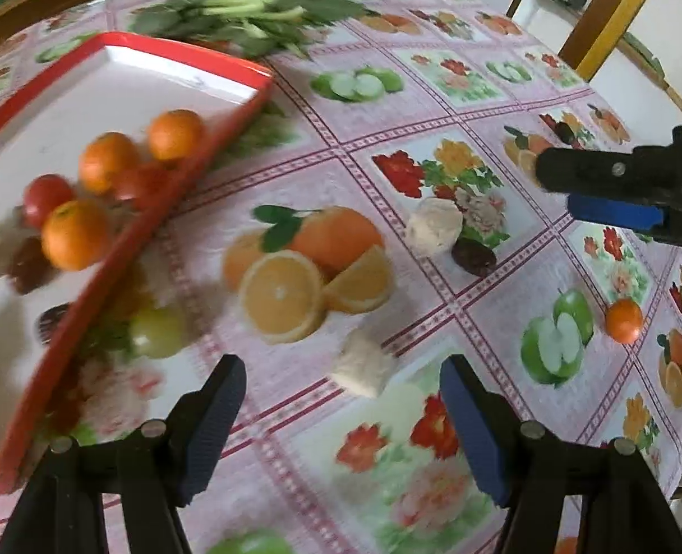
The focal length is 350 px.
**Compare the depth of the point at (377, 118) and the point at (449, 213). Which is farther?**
the point at (377, 118)

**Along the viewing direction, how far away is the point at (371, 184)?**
about 20.8 centimetres

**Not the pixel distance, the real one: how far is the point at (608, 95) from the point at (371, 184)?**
about 147.7 centimetres

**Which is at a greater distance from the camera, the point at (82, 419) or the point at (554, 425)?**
the point at (554, 425)

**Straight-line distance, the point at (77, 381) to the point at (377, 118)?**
about 25.4 centimetres

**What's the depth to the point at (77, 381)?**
about 12.4 centimetres

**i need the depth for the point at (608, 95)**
about 94.6 centimetres

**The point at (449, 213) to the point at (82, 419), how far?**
about 21.7 centimetres

